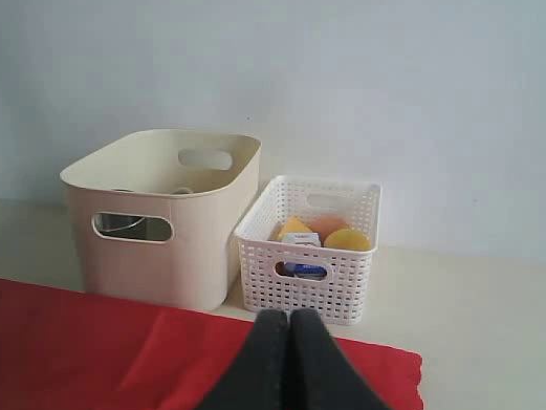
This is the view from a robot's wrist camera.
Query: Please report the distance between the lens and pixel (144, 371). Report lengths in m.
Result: 0.456 meters
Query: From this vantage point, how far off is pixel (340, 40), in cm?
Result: 62.0 centimeters
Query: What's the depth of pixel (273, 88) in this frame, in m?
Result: 0.667 meters
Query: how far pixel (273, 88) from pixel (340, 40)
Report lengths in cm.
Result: 10.5 centimeters
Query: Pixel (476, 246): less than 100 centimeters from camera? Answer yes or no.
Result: yes
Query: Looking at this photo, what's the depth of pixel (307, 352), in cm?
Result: 9.4 centimeters
